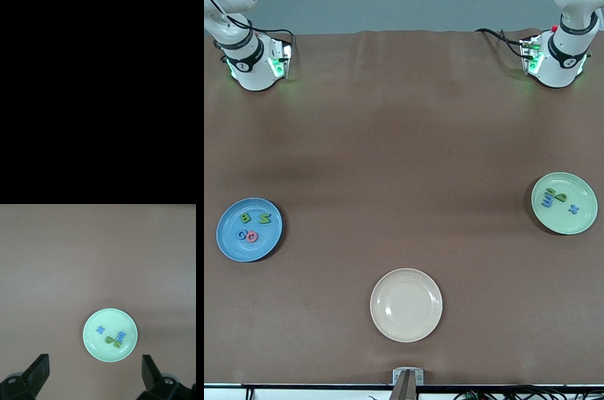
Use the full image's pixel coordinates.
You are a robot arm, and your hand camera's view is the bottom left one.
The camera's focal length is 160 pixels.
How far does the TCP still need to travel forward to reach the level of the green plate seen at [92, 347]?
42.2 cm

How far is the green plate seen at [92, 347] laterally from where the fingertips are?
left by 4.1 cm

